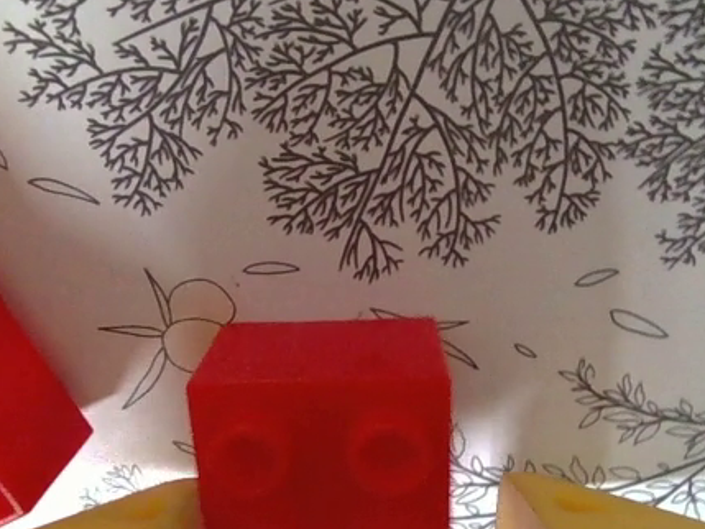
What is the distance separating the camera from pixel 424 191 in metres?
0.087

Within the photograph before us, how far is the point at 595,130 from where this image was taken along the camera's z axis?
0.084m

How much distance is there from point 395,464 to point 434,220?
0.033m

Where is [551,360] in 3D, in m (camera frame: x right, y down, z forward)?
(0.029, 0.014, 0.094)

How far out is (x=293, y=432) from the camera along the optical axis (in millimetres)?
79

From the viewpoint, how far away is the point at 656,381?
9.4 centimetres

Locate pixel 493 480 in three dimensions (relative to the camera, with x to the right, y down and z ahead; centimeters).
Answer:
(2.2, 3.4, 10.0)

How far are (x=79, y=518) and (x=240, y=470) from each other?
2.0 cm

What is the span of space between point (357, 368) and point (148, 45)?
50 mm

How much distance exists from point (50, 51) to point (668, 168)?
8.4 cm

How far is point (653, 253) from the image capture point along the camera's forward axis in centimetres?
8.9

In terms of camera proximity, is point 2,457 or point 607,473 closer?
point 2,457

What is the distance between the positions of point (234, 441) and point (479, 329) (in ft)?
0.123

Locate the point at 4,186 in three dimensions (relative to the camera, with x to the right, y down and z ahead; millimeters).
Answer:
(-49, -11, 89)

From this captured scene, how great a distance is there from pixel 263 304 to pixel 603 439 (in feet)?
0.181

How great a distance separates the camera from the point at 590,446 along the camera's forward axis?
0.097 m

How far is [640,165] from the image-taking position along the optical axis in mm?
85

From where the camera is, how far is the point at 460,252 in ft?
0.294

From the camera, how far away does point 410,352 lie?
8.3cm
